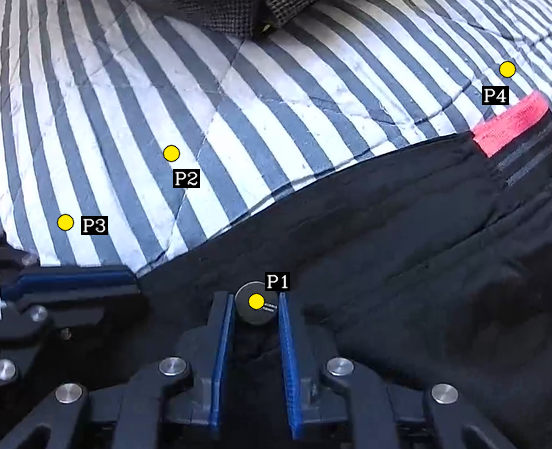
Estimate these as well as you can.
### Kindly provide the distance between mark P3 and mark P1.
approx 4.1 inches

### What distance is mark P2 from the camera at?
Roughly 6.2 inches.

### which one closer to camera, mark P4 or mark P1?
Should be mark P1.

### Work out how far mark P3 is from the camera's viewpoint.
Looks like 5.8 inches.

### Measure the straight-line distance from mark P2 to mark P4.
Approximately 8.3 inches.

